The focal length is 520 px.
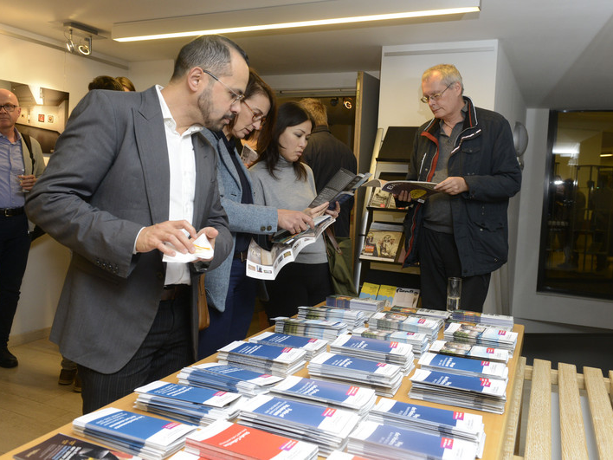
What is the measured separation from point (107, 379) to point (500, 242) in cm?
226

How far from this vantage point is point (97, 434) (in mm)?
1012

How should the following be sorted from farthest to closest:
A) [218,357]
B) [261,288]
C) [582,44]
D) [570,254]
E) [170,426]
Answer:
[570,254] > [582,44] > [261,288] > [218,357] > [170,426]

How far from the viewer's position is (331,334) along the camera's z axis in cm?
174

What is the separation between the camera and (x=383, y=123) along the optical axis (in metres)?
4.69

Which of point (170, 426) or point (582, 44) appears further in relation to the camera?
point (582, 44)

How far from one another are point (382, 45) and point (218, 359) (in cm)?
384

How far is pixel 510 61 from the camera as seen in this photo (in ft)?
15.7

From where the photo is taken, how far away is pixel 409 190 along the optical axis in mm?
2997

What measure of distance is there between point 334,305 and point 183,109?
3.38 feet

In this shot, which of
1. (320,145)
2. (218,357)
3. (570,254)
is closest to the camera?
(218,357)

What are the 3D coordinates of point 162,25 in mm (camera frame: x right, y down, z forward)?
(-1175, -1667, 4314)

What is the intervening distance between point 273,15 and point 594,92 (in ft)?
13.4

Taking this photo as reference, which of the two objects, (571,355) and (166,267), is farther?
(571,355)

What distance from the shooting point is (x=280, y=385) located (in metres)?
1.24

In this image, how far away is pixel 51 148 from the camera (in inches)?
196

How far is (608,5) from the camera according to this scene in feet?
10.9

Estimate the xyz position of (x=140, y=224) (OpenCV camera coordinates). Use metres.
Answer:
(-0.44, -0.01, 1.40)

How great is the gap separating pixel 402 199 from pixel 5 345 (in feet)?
10.8

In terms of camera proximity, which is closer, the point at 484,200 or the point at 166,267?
the point at 166,267

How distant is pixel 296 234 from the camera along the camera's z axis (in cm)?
225

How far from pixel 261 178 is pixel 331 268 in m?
0.66

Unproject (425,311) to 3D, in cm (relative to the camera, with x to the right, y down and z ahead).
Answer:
(50, 34, 219)
